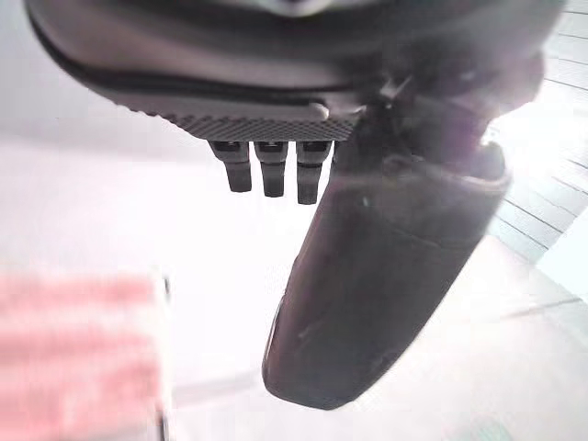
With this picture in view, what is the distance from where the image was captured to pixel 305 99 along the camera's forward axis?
61 mm

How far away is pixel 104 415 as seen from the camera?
16.19 inches

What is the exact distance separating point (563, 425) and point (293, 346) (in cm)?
100.3

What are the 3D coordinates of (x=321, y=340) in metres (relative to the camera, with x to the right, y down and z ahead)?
(0.007, 0.030, 0.076)

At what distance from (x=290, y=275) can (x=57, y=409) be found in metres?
0.512

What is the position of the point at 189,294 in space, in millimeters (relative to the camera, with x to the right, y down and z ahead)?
(-275, 165, 727)

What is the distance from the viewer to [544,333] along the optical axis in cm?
96.0

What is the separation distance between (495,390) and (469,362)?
0.263 ft

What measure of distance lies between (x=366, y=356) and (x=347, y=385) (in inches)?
0.55

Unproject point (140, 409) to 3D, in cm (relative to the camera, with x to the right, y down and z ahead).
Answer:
(-23.9, 27.5, 43.2)

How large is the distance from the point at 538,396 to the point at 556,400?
0.180 feet

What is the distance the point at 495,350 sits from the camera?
0.834 metres

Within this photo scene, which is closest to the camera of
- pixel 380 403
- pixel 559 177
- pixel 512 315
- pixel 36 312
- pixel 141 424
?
pixel 141 424

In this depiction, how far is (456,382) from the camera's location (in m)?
0.704

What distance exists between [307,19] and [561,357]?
127.1 centimetres

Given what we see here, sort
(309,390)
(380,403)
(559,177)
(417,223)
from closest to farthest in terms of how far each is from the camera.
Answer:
(417,223) < (309,390) < (380,403) < (559,177)

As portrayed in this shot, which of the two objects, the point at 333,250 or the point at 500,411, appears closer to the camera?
the point at 333,250

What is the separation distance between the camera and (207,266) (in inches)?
32.14

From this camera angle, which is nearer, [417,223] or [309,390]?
[417,223]

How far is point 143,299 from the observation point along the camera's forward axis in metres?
0.608

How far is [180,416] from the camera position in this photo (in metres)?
0.497

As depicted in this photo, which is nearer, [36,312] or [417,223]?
[417,223]

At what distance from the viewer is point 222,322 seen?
684 mm
